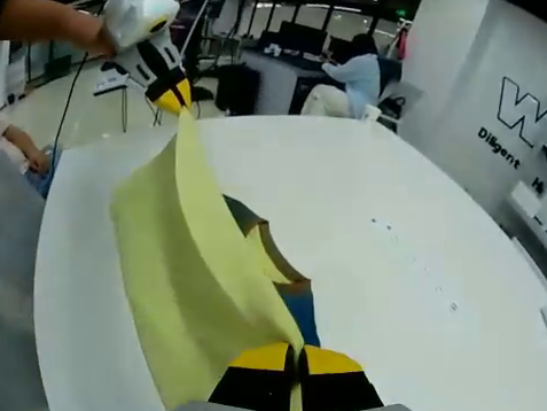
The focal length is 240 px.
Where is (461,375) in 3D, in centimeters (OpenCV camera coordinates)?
(28.0, 24.8, 21.2)

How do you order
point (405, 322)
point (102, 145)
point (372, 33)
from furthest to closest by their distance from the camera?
point (372, 33) > point (102, 145) > point (405, 322)

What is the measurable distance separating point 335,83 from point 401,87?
0.660m

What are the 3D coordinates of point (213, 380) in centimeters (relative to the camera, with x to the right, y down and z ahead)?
(-5.9, 15.9, 17.8)

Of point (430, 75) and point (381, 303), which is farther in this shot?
point (430, 75)

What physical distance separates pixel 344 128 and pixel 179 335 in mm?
796

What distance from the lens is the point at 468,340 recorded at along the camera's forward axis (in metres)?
0.261

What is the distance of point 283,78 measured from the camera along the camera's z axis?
2059 mm

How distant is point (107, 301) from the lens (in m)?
0.228

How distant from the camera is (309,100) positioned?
2027mm

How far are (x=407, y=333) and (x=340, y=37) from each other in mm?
4253

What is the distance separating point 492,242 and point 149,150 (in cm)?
95.5

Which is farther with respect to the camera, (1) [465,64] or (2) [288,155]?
(1) [465,64]

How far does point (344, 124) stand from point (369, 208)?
1.595 feet

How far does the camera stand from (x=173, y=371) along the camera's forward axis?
0.184m

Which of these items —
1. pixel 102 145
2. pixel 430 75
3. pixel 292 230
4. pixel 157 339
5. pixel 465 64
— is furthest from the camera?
pixel 430 75

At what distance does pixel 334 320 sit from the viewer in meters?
0.270

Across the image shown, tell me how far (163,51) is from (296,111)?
6.805 ft

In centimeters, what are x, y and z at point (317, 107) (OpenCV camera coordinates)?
(36.1, -85.8, 196.6)

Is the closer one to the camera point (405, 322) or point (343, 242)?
point (405, 322)

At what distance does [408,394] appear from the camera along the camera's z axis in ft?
0.648

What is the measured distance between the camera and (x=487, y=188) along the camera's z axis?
5.537 feet

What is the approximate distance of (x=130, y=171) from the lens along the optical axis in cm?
41.5
